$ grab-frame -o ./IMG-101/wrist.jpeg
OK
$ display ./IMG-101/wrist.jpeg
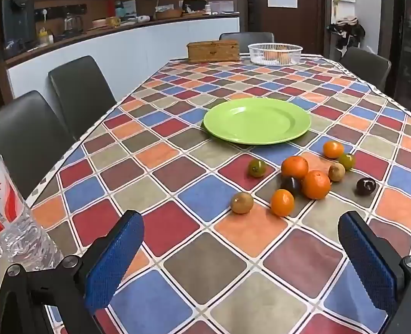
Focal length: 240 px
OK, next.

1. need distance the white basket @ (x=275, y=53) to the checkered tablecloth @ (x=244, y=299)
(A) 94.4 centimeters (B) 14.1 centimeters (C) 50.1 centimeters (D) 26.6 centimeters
A
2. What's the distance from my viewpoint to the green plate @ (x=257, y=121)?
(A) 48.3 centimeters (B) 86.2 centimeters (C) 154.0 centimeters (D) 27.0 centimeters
A
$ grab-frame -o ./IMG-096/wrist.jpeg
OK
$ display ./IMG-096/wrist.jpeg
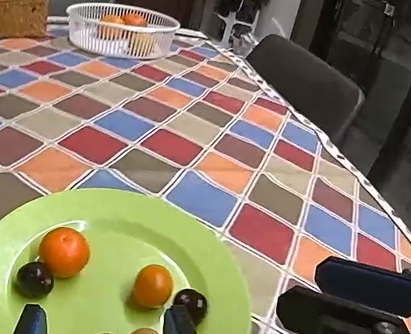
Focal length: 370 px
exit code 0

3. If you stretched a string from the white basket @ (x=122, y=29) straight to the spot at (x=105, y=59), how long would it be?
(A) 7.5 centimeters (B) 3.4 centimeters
A
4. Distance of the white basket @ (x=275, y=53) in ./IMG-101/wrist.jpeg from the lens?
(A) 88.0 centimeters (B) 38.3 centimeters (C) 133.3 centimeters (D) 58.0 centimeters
A
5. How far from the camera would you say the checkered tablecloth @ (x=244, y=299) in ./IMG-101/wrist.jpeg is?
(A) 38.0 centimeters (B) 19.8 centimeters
B
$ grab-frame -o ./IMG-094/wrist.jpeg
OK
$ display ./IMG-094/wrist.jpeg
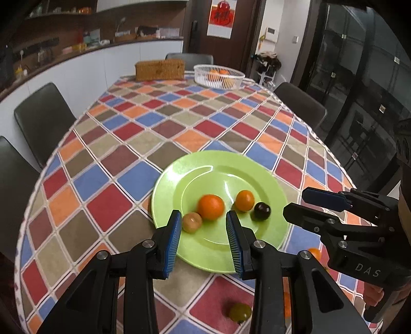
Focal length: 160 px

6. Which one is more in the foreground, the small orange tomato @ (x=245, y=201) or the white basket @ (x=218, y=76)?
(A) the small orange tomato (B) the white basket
A
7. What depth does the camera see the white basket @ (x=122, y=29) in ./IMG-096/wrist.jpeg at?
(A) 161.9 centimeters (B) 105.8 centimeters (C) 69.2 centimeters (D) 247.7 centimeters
C
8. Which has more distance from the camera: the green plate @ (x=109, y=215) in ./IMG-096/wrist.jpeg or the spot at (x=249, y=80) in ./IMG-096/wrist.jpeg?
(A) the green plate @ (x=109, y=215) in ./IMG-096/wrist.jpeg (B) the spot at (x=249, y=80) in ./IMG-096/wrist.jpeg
B
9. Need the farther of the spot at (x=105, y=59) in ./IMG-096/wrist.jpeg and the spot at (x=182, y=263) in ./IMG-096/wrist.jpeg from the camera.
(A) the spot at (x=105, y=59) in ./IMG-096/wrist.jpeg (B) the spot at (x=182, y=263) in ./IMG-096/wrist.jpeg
A
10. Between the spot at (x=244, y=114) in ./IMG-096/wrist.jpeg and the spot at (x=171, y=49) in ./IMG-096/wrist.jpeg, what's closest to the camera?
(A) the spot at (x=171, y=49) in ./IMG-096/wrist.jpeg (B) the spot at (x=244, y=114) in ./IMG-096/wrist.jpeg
B
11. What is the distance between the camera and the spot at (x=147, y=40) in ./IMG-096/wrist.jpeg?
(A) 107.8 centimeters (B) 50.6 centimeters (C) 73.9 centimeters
C
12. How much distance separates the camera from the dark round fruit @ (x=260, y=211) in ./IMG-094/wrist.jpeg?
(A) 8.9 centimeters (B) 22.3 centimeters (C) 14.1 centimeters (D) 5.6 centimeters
B
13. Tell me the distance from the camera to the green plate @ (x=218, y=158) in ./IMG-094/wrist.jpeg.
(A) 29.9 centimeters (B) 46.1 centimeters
A
